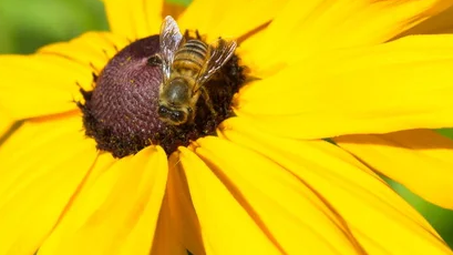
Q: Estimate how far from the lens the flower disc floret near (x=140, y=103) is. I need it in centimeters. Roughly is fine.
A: Approximately 18 cm.
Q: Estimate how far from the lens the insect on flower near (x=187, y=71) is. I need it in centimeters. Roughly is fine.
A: Approximately 18 cm.
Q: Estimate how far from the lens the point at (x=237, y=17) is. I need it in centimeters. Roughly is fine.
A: Approximately 19 cm.
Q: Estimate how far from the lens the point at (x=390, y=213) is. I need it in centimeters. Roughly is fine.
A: Approximately 16 cm.
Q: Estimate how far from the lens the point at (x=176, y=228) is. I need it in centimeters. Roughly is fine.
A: Approximately 16 cm.
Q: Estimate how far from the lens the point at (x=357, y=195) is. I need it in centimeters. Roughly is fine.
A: Approximately 16 cm.
